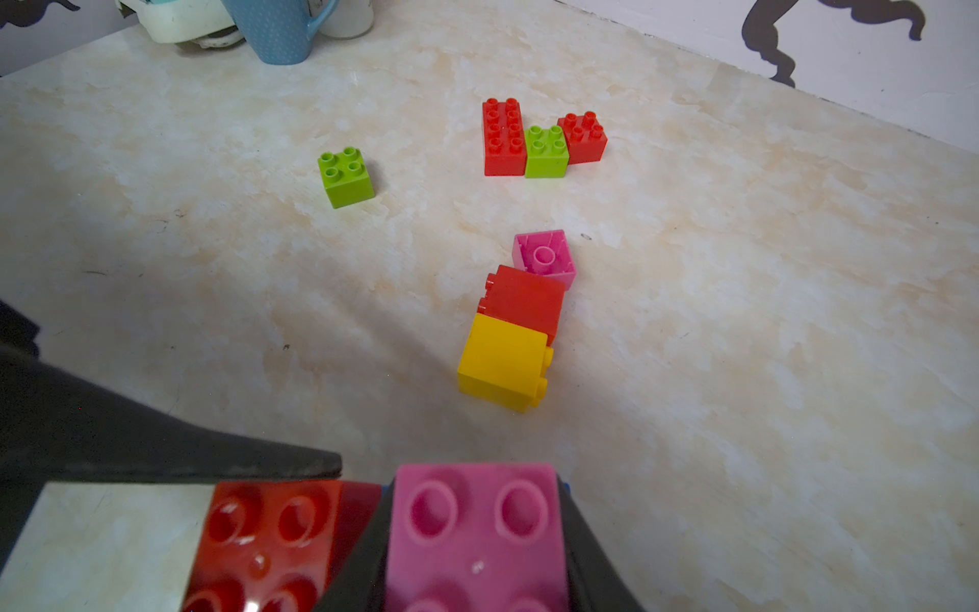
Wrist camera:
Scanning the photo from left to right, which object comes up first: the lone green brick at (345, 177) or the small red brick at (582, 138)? the lone green brick
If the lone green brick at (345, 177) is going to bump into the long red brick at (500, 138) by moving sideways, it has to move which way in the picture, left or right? right
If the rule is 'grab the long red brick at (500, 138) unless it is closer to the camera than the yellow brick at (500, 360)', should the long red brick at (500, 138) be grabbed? yes
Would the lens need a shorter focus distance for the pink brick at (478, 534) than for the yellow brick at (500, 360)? yes
